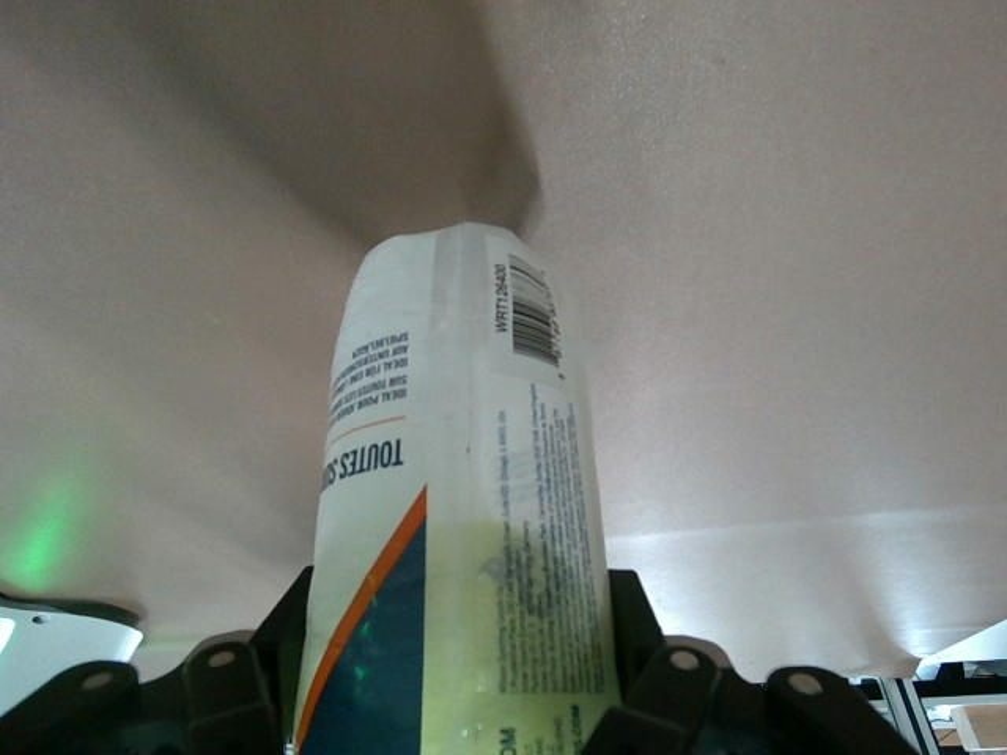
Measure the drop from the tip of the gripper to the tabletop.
119 mm

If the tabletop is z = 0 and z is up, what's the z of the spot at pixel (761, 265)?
0 mm

